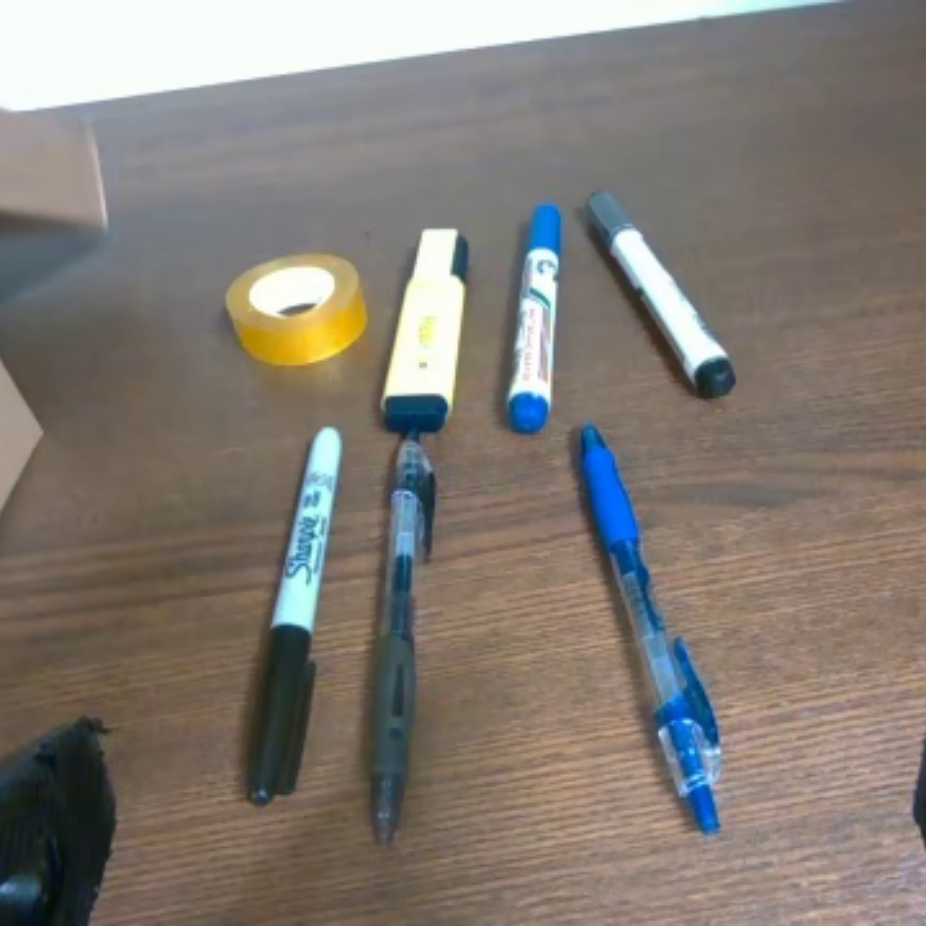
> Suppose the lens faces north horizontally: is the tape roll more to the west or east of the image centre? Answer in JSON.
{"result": "west"}
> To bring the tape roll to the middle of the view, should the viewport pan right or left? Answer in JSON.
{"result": "left"}
